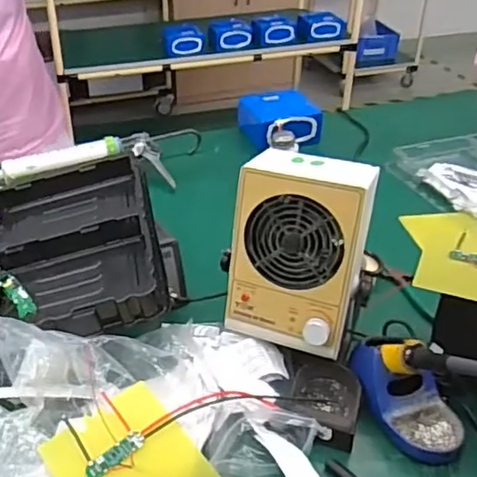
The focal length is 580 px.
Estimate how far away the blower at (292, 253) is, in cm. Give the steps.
Edge pixels: (312, 155), (277, 344)
Real span ≈ 23.2 cm
Apparent span = sqrt((312 - 277)^2 + (344 - 155)^2) = 192 px
Distance from the camera = focal length * real span / apparent span = 580 * 23.2 / 192 = 70.1 cm
